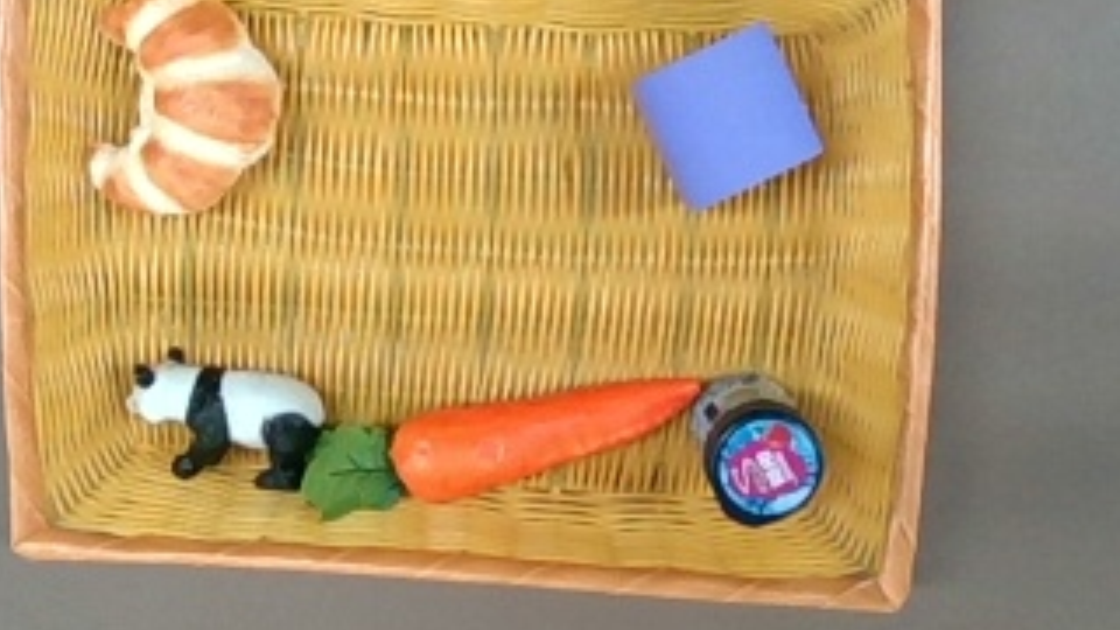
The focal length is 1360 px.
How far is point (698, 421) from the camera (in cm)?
61.3
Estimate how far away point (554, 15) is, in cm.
61.4
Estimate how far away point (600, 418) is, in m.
0.619
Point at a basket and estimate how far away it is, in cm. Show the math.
Pixel: (460, 229)
Edge pixels: (2, 226), (931, 279)
Apparent size = sqrt((931 - 2)^2 + (279 - 226)^2) = 931 px
Actual size ≈ 39.8 cm
Depth = focal length * actual size / apparent size = 1360 * 39.8 / 931 = 58.1 cm
